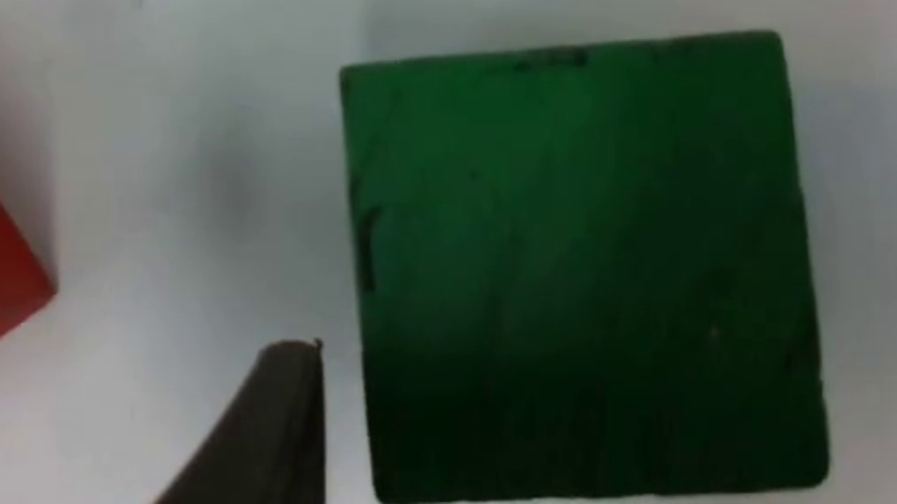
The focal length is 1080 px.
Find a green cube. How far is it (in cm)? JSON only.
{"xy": [587, 290], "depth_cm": 11.7}
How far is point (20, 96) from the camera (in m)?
0.181
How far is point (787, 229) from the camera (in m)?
0.115
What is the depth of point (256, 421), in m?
0.098
